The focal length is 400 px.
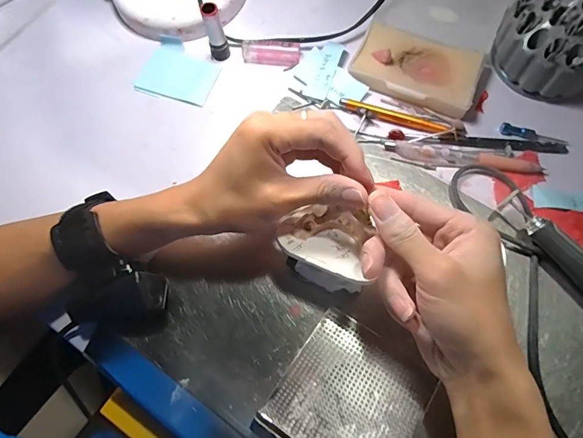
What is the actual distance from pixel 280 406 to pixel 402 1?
16.05 inches

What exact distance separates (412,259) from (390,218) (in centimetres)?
2.9

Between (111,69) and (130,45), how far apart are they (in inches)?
1.40

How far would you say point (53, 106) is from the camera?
424 millimetres

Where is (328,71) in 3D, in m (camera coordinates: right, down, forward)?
(0.037, -0.147, 0.403)

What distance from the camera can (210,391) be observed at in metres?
0.314

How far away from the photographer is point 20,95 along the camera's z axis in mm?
426

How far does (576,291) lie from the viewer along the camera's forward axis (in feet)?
1.033

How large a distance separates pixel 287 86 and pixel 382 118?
0.331ft

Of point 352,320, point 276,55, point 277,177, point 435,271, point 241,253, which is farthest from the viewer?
point 276,55

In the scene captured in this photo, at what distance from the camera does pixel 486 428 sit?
231mm

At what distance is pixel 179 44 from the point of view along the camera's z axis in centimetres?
43.1

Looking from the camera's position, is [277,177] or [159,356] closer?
[277,177]

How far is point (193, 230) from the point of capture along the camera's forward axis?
28.7 cm

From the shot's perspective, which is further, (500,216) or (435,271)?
(500,216)

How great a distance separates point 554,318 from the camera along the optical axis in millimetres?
313

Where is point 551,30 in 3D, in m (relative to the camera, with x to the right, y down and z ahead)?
(0.223, -0.162, 0.343)

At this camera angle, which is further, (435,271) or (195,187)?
(195,187)

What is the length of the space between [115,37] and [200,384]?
37.4cm

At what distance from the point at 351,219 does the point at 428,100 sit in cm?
15.2

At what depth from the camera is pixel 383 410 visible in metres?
0.287

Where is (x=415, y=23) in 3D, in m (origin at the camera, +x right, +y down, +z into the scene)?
(0.130, -0.204, 0.420)

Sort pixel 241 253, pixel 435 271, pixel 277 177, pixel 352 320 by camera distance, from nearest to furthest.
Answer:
pixel 435 271, pixel 277 177, pixel 352 320, pixel 241 253
